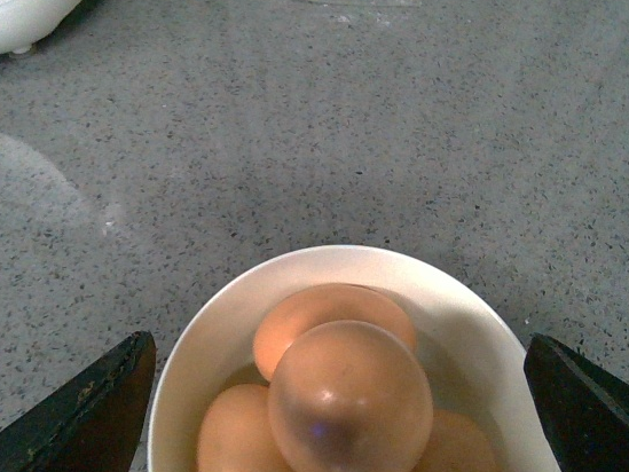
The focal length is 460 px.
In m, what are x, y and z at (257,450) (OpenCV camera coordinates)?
(-0.017, 0.063, 0.130)

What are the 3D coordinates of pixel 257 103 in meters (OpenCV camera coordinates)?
(-0.034, -0.077, 0.267)

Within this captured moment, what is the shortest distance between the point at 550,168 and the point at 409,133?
7.5 centimetres

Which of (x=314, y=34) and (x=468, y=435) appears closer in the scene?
(x=468, y=435)

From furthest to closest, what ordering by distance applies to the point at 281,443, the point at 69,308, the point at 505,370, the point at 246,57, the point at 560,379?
the point at 246,57
the point at 69,308
the point at 505,370
the point at 281,443
the point at 560,379

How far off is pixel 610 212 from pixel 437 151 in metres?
0.088

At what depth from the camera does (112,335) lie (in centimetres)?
19.3

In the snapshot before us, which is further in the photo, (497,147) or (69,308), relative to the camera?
(497,147)

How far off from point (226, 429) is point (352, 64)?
0.227 metres

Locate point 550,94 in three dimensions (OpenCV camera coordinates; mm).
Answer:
(137, -82, 271)

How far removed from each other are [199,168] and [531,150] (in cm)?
17.7

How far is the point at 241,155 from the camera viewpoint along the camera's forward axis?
246 millimetres

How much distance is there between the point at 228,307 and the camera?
6.02 inches

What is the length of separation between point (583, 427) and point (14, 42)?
334mm

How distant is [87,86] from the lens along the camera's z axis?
275 mm

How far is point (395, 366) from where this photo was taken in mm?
110

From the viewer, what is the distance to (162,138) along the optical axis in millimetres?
253

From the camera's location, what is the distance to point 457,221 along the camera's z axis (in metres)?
0.223

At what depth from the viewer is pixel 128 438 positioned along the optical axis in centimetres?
8.6

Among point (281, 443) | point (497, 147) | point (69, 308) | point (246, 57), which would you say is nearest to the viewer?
point (281, 443)

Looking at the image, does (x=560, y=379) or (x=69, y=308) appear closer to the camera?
(x=560, y=379)

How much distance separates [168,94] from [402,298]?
193 millimetres

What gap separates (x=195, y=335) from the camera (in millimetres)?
146
